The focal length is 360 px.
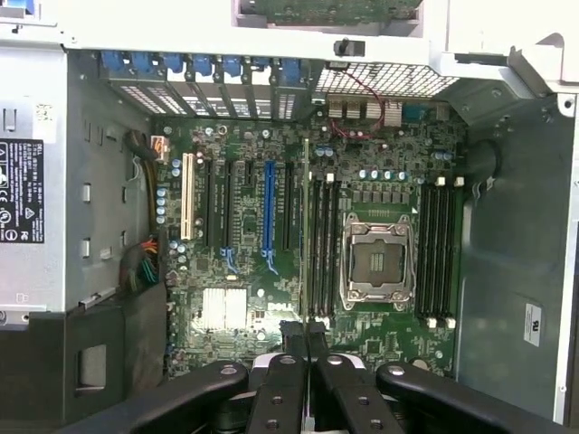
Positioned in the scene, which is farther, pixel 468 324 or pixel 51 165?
pixel 468 324

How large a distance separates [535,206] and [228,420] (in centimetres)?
27.5

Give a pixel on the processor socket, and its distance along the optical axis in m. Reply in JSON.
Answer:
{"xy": [374, 257], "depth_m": 0.374}

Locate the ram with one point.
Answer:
(306, 226)

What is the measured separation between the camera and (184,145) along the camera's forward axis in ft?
1.20

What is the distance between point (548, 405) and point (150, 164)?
14.93 inches

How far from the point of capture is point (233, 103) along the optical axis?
311 millimetres

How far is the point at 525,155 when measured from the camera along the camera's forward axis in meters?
0.28

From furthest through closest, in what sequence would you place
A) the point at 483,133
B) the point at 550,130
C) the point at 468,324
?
the point at 468,324 → the point at 483,133 → the point at 550,130

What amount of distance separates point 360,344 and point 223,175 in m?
0.23

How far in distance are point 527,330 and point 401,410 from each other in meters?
0.24

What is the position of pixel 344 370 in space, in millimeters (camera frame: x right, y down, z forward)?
(16, 43, 102)

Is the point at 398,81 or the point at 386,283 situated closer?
the point at 398,81

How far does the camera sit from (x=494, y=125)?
312mm

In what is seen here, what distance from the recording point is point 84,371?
0.788 feet

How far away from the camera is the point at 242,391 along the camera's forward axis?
0.10m

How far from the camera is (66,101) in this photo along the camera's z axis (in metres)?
0.22

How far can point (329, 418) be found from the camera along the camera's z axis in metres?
0.09

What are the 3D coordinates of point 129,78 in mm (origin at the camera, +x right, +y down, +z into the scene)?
(-115, -103, 255)
